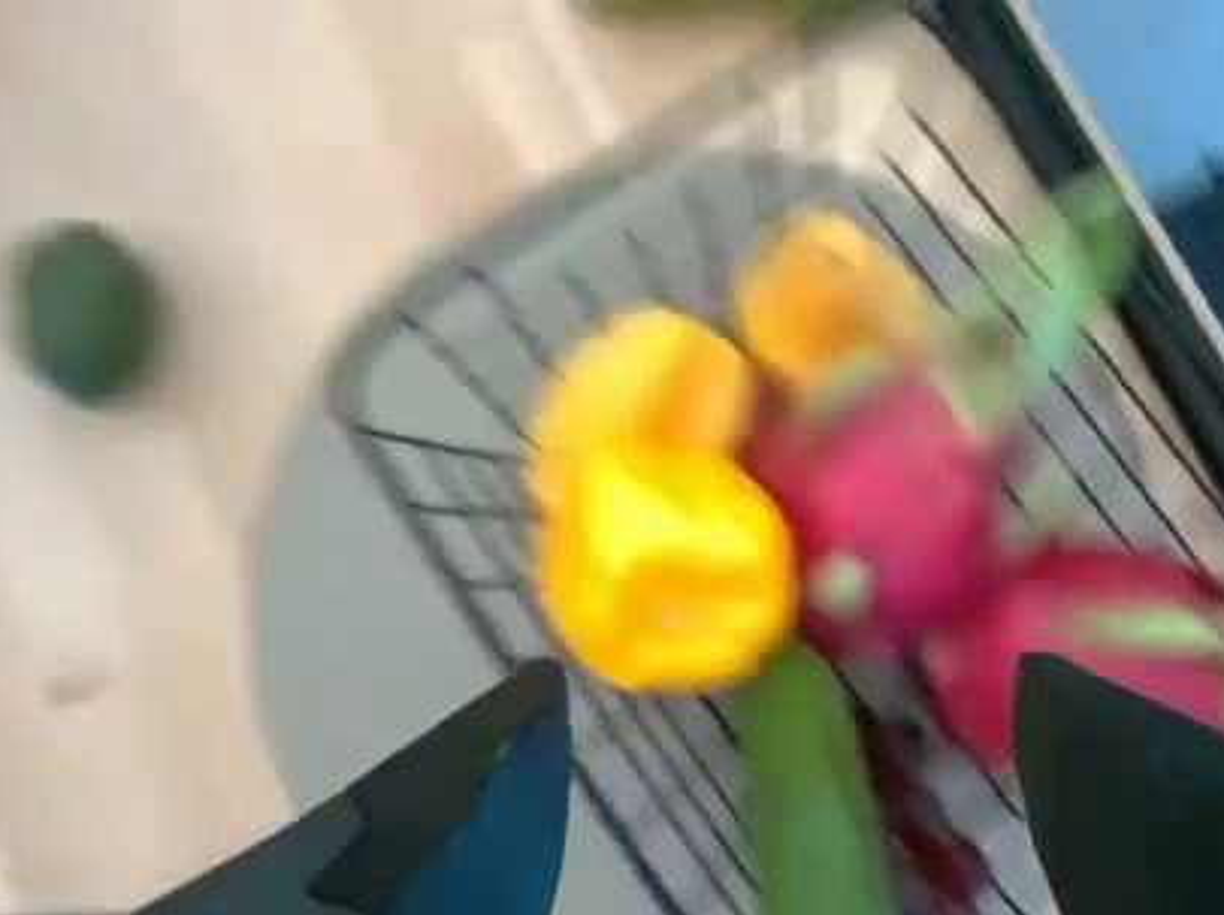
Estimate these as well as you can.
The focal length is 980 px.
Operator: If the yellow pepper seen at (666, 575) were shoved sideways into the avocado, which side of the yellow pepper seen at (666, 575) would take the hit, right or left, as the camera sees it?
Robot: Left.
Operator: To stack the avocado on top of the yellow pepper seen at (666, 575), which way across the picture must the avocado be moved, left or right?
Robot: Right.
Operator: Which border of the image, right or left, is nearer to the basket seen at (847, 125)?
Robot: Right.
